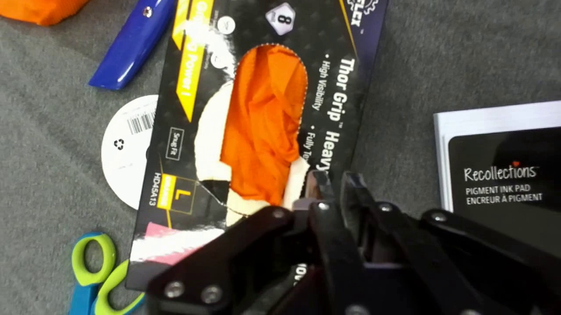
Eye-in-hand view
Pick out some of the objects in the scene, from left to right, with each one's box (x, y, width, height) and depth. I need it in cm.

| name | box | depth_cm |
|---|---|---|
| green and blue scissors | [68, 232, 76, 83] | 29.9 |
| blue utility knife | [89, 0, 87, 90] | 27.9 |

